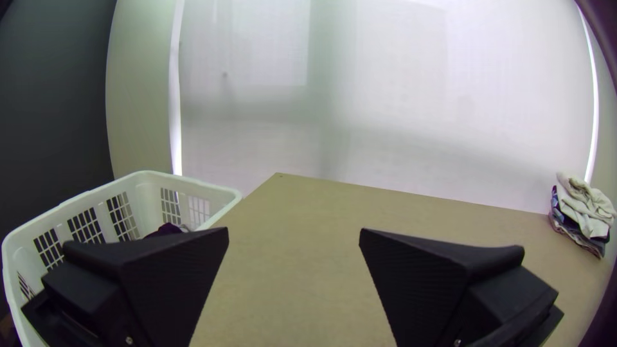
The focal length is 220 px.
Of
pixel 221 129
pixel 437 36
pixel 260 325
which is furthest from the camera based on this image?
pixel 221 129

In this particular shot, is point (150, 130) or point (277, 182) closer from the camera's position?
point (277, 182)

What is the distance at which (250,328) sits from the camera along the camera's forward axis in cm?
18.0

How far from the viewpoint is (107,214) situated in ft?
1.523

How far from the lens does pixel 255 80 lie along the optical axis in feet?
1.961

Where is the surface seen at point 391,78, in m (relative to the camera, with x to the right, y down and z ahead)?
(0.261, -0.264, 0.503)

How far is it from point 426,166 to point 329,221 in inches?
14.46

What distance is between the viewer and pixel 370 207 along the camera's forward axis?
43.7 centimetres

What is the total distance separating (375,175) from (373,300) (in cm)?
43.4

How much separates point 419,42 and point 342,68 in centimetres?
23.8

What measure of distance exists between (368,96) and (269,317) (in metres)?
0.545

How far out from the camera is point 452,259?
47 millimetres

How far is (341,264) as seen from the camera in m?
0.278

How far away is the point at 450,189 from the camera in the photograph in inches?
21.15

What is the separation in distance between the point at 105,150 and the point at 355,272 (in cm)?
128.3

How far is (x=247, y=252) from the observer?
29.5 centimetres

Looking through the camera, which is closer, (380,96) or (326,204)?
(326,204)

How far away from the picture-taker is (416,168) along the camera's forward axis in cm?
55.6

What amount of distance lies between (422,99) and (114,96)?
4.177 ft

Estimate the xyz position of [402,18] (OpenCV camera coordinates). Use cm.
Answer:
(29.6, -43.3, 43.2)

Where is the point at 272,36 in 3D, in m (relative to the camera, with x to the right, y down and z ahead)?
(-0.060, -0.404, 0.542)

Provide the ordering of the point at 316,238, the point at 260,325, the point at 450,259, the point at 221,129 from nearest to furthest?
the point at 450,259 → the point at 260,325 → the point at 316,238 → the point at 221,129
